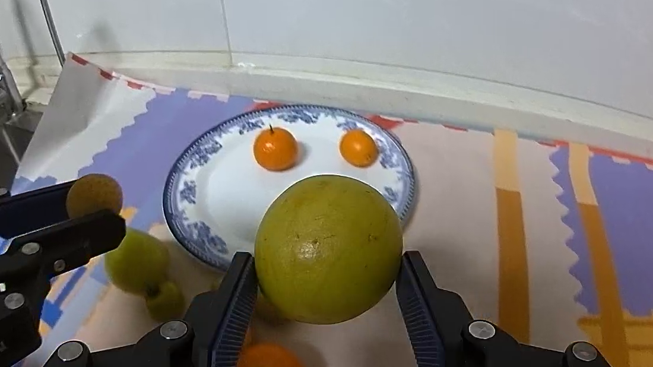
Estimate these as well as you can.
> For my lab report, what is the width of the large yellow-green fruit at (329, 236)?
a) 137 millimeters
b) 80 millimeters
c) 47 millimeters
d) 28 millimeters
c)
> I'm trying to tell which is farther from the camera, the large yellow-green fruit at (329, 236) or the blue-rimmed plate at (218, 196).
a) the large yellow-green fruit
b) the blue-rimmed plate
b)
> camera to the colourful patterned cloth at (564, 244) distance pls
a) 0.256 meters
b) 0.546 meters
a)
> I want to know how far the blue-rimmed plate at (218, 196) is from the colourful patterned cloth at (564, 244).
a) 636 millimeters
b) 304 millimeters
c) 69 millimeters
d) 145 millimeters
b)
